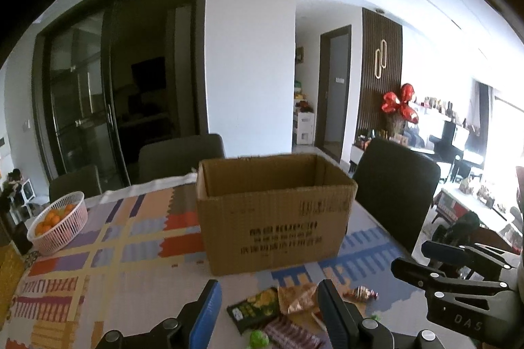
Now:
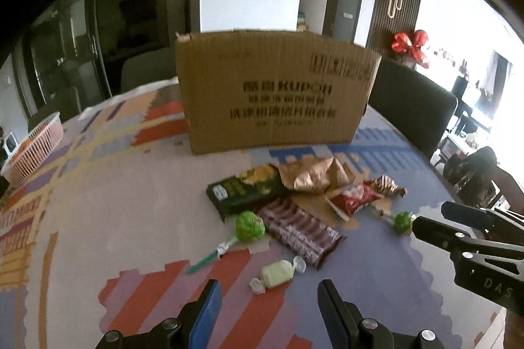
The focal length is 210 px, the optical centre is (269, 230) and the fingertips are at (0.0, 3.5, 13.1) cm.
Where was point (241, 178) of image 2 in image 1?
[252, 302]
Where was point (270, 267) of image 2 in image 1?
out of view
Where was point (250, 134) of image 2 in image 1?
[256, 262]
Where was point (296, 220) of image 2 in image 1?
[290, 333]
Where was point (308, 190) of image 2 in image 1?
[298, 312]
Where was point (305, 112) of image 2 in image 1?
[297, 243]
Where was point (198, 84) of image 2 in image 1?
[215, 230]
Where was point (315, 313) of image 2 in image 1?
out of view
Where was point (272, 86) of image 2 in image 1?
[271, 230]
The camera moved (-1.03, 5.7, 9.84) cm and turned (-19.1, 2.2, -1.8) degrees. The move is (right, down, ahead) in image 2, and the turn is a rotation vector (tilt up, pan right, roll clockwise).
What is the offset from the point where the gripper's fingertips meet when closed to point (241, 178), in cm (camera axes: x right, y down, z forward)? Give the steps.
Same point in image 1: (252, 302)
Lens distortion: too large to triangulate
Depth ~ 21.3 cm
Right of the camera = (x - centre x) * depth / focal length = (241 - 269) * 21.3 / 210 = -2.8 cm
Down from the camera = (y - centre y) * depth / focal length = (178 - 230) * 21.3 / 210 = -5.3 cm
From the fingertips = (right, down, depth) - fingertips = (-2.8, -5.3, 21.3) - (0.0, 3.5, 13.1) = (-2.8, -8.8, 8.2) cm
Would closing now pinch that exact spot? no
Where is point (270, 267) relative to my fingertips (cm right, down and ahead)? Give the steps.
Same point in image 1: out of view, so can't triangulate
Depth ~ 16.5 cm
Right of the camera = (x - centre x) * depth / focal length = (270 - 269) * 16.5 / 210 = 0.1 cm
Down from the camera = (y - centre y) * depth / focal length = (267 - 230) * 16.5 / 210 = 2.9 cm
From the fingertips = (right, down, depth) - fingertips = (0.1, 2.9, 16.5) - (0.0, 3.5, 13.1) = (0.1, -0.6, 3.4) cm
Would closing now pinch that exact spot? no
